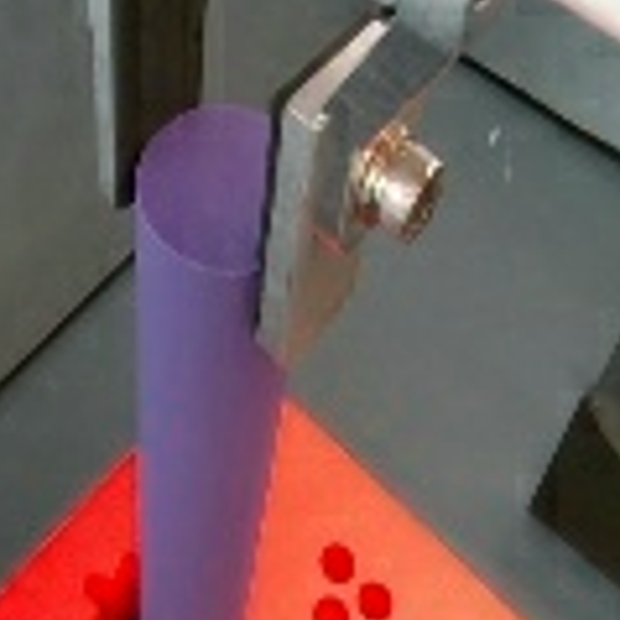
> Estimate the distance between the camera and the spot at (158, 122).
Options: 15.8 cm | 8.4 cm | 2.4 cm | 4.5 cm
15.8 cm
> Tell me the distance between the camera and the purple rod at (211, 455).
Options: 38.0 cm | 17.6 cm
17.6 cm
> Of the two, the spot at (101, 7) and the spot at (398, 330), which is closest to the camera?
Options: the spot at (101, 7) | the spot at (398, 330)
the spot at (101, 7)
> Who's closer to the camera, the spot at (106, 28) or the spot at (112, 393)?
Options: the spot at (106, 28) | the spot at (112, 393)
the spot at (106, 28)
> i need the depth for the spot at (283, 549)
Options: 17.7 cm | 36.4 cm | 74.8 cm
36.4 cm
> From this vantage point, how far off is the spot at (586, 445)?
Options: 90.1 cm | 196.5 cm | 19.0 cm | 41.3 cm
41.3 cm
> Length of the straight line joining the spot at (398, 330) and the spot at (158, 122)?
Options: 5.3 cm | 10.0 cm | 36.1 cm | 19.0 cm
36.1 cm
